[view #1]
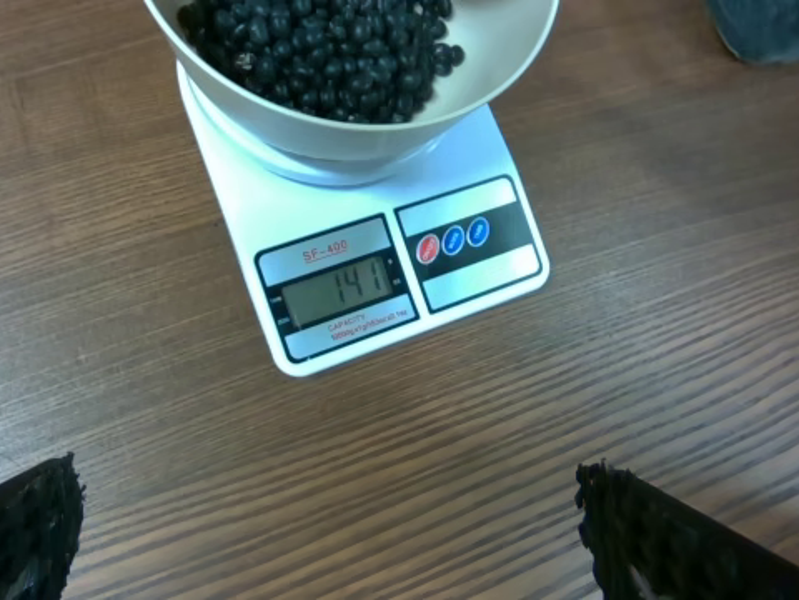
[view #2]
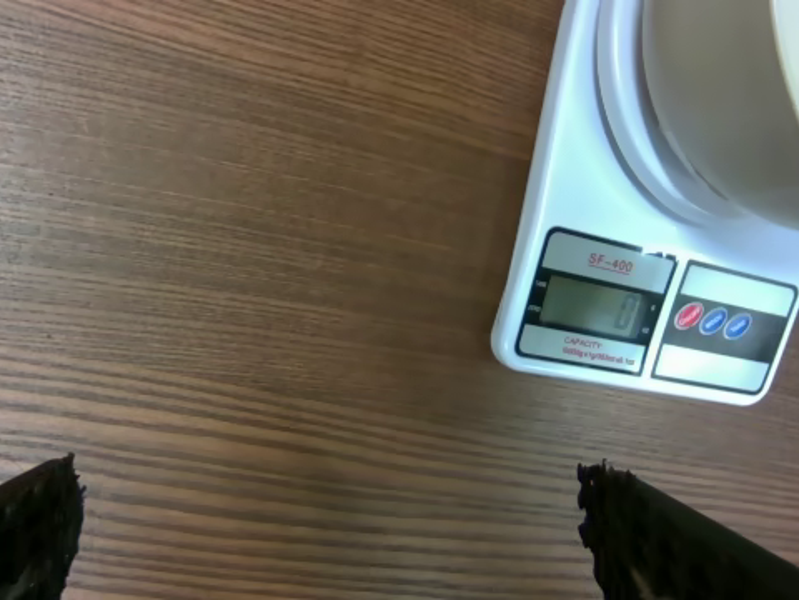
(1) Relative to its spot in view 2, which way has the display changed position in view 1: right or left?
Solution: left
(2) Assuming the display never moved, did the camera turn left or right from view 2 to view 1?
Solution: right
